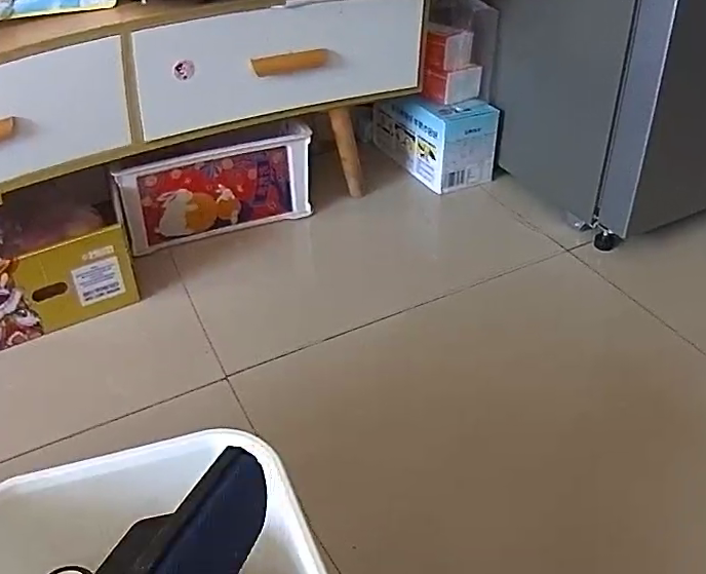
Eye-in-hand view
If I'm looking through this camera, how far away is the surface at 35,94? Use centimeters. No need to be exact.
Maybe 79 centimeters.
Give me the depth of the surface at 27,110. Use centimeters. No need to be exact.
It's 79 centimeters away.
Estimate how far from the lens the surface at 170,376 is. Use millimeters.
The depth is 829 millimeters.
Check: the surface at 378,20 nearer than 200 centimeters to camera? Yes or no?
yes
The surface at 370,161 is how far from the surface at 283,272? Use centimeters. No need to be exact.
40 centimeters
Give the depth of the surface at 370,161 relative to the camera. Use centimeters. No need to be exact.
130 centimeters.
